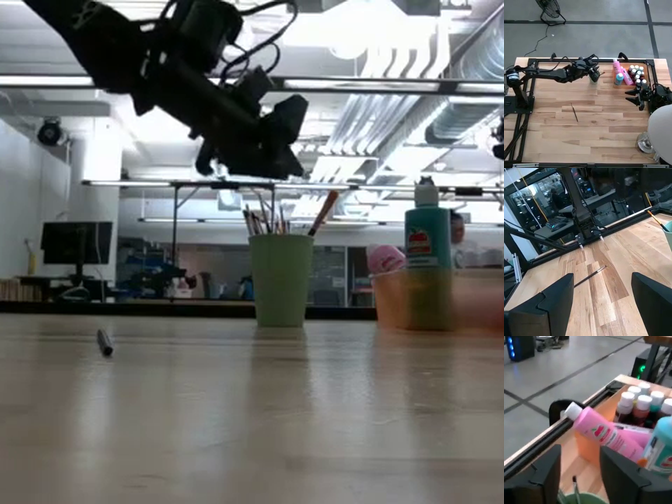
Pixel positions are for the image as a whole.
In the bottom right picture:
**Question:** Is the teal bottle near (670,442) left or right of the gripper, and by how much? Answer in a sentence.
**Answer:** The left/right displacement of the teal bottle near (670,442) relative to the tool tip is 119 mm right.

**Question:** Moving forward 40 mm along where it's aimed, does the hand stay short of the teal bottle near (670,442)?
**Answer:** yes

